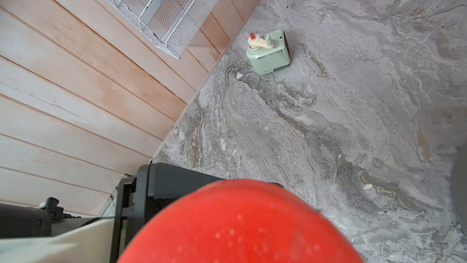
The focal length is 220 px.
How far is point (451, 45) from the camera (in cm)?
35.6
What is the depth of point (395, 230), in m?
0.31
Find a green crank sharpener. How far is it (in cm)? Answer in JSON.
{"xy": [268, 51], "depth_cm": 46.9}
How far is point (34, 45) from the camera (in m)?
0.45
